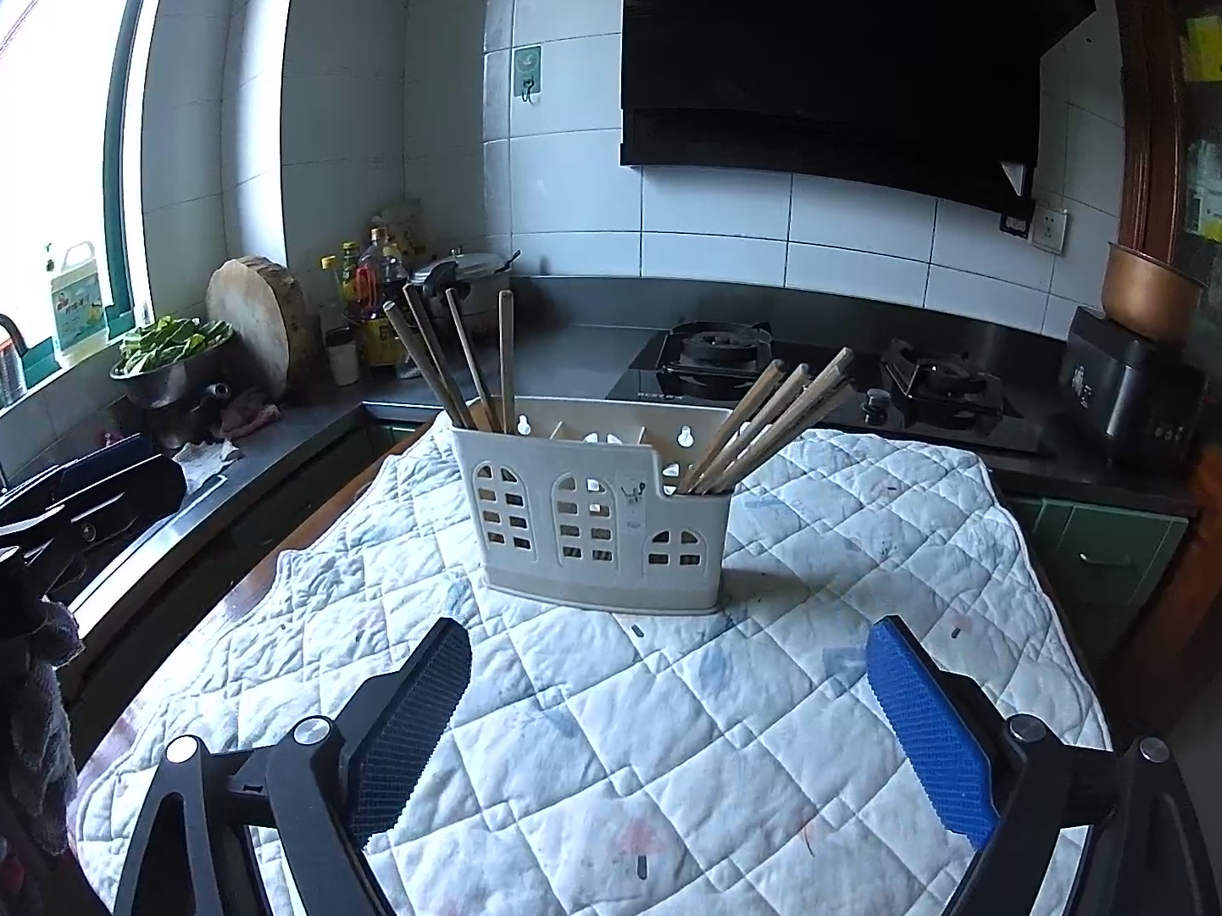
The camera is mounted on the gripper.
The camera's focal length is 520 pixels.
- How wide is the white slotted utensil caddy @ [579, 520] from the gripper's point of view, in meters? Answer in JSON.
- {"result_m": 0.18}
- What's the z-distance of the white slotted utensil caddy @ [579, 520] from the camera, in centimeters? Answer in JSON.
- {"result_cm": 35}
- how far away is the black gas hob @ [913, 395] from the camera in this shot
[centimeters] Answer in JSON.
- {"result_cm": 83}
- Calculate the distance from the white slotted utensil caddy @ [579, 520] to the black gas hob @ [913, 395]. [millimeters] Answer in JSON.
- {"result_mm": 711}
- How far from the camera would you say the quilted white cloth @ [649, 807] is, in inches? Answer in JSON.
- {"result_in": 10}
